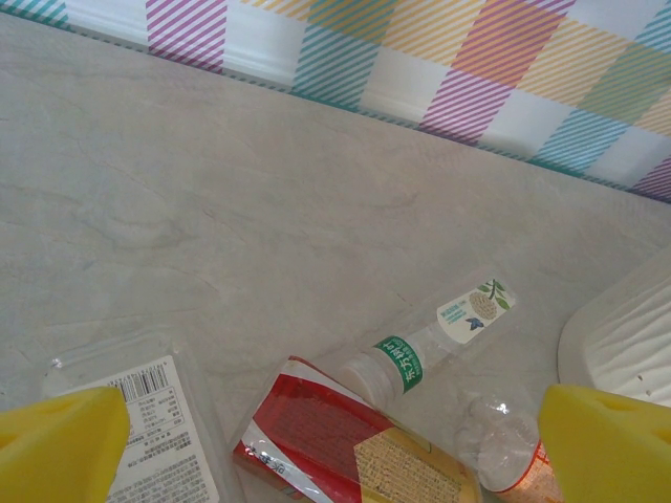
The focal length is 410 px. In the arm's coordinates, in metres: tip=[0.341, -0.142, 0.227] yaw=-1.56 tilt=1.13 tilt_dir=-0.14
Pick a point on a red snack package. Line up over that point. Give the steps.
Red snack package: at (314, 429)
Where the gripper would land: below the picture
Gap right in the picture ≈ 0.034 m
Gap up in the picture ≈ 0.034 m
Picture right, in the arm's axes = (cos(yaw), sin(yaw)) = (cos(-1.56), sin(-1.56)) = (0.011, -1.000)
Picture up, in the arm's axes = (-sin(yaw), cos(yaw)) = (1.000, 0.011)
Move = gap right · picture right + gap up · picture up = 0.034 · (0.011, -1.000) + 0.034 · (1.000, 0.011) = (0.034, -0.034) m
Target = tip + move = (0.341, -0.142) + (0.034, -0.034) = (0.375, -0.176) m
Length of the move = √(0.034² + (-0.034)²) = 0.048 m
Lined up to begin with (within 0.02 m)? 0.048 ≥ 0.02, so no
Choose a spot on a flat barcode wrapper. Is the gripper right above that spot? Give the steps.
Flat barcode wrapper: at (157, 429)
Where the gripper would land: below the picture
Gap right in the picture ≈ -0.048 m
Gap up in the picture ≈ 0.032 m
Picture right, in the arm's axes = (cos(yaw), sin(yaw)) = (cos(-1.56), sin(-1.56)) = (0.011, -1.000)
Picture up, in the arm's axes = (-sin(yaw), cos(yaw)) = (1.000, 0.011)
Move = gap right · picture right + gap up · picture up = -0.048 · (0.011, -1.000) + 0.032 · (1.000, 0.011) = (0.031, 0.048) m
Target = tip + move = (0.341, -0.142) + (0.031, 0.048) = (0.372, -0.094) m
Length of the move = √(0.031² + 0.048²) = 0.057 m
Lined up (within 0.02 m)? 0.057 ≥ 0.02, so no
